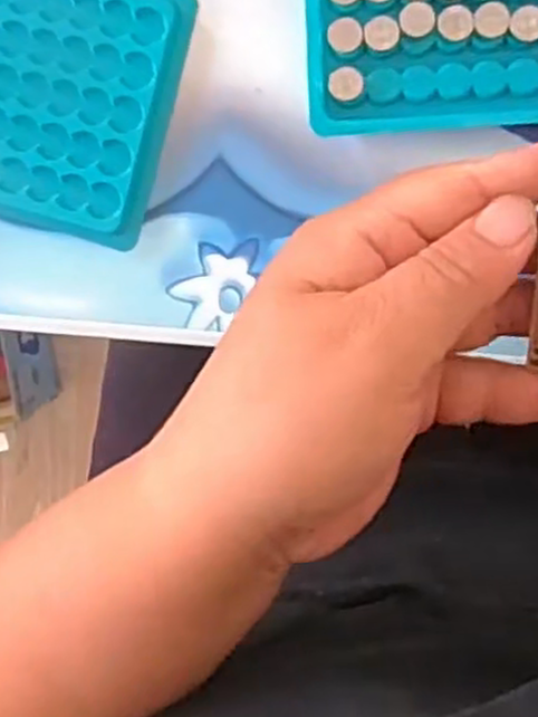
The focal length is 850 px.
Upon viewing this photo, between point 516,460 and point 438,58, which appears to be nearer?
point 438,58

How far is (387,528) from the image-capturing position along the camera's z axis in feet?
1.135

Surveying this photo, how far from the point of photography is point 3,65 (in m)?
0.288

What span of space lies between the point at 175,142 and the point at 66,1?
0.063 meters

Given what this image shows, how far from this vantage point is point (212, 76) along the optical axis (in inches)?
11.49

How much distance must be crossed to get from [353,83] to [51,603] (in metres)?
0.183

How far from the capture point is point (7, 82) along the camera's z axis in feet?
0.947

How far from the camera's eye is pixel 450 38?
272 mm

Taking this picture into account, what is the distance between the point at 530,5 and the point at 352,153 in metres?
0.074

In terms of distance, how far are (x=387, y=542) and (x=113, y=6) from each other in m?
0.224

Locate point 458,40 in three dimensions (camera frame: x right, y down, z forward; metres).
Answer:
(0.062, -0.105, 0.272)

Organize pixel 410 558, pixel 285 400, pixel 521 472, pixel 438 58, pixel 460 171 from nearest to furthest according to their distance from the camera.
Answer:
pixel 285 400 < pixel 460 171 < pixel 438 58 < pixel 410 558 < pixel 521 472

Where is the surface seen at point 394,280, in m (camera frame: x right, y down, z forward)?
(0.030, -0.019, 0.206)

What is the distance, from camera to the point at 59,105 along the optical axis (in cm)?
28.9

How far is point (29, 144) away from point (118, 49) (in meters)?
0.047

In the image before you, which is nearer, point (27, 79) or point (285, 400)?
point (285, 400)

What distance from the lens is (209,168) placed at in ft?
0.975

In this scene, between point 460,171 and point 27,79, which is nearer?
point 460,171

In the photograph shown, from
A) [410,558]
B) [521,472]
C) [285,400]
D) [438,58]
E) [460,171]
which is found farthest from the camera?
[521,472]

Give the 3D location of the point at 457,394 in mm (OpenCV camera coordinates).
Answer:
(54, 10, 253)

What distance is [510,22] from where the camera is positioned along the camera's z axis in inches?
10.58

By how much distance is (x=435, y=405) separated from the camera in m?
0.255

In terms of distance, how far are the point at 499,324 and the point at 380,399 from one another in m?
0.068
